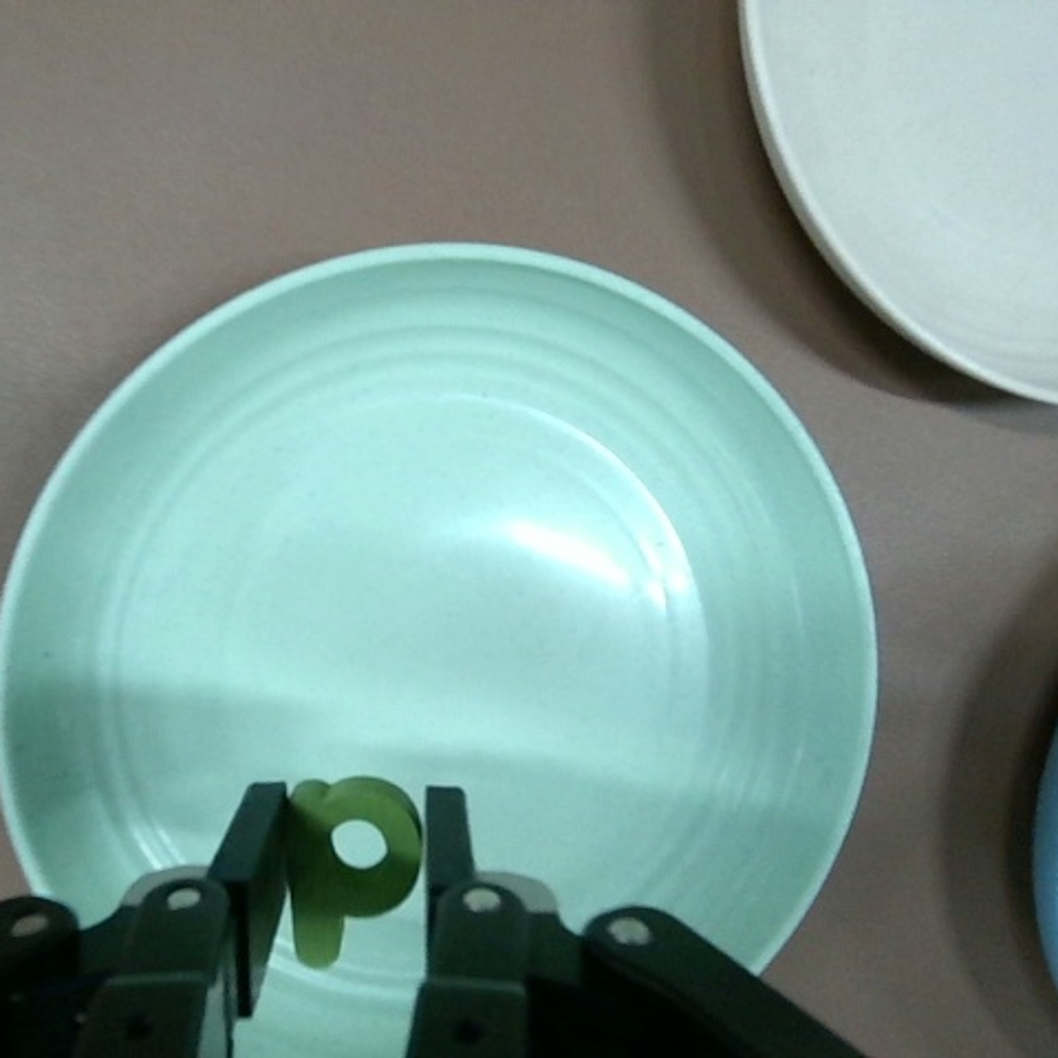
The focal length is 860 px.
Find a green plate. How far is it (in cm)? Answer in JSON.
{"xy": [578, 441], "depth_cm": 20.6}
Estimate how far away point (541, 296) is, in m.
0.19
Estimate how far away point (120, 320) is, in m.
0.20
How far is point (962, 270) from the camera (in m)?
0.21
